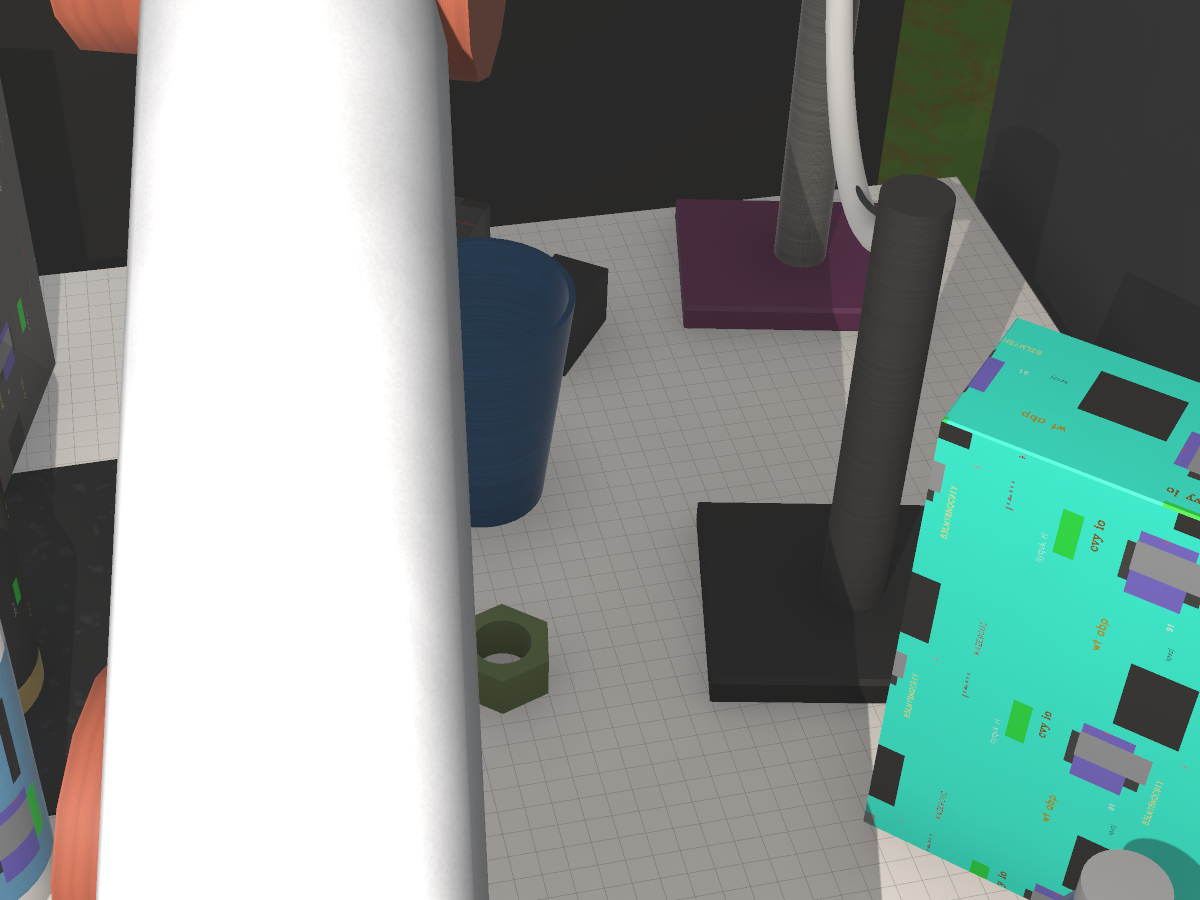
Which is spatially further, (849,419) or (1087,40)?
(1087,40)

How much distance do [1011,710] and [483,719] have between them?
0.227m

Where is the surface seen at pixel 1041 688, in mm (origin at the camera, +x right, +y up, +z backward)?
(155, -84, -687)

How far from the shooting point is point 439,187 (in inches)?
16.47

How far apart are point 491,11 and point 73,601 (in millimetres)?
454

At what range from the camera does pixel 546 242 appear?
3.518 feet

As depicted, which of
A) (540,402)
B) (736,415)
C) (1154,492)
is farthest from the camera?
(736,415)

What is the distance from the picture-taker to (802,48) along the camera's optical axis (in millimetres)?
958

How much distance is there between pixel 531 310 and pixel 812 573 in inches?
6.83

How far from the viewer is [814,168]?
0.996m

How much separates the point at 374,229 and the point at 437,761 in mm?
111

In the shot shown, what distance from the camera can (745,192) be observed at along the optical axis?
1277 mm

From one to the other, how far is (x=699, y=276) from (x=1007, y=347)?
371 mm

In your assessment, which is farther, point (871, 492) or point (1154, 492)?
point (871, 492)

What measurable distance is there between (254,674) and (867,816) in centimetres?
47.9

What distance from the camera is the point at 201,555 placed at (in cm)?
35.5

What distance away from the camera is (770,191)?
128.1 cm

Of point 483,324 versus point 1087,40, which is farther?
point 1087,40

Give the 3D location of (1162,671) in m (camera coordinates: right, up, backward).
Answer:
(0.188, -0.074, -0.653)

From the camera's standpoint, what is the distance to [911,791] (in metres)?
0.755

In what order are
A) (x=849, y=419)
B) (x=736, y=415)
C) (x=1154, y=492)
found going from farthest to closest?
(x=736, y=415) → (x=849, y=419) → (x=1154, y=492)

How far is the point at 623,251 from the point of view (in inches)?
42.06

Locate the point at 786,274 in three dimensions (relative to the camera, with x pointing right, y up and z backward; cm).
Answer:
(9.8, 9.2, -103.2)
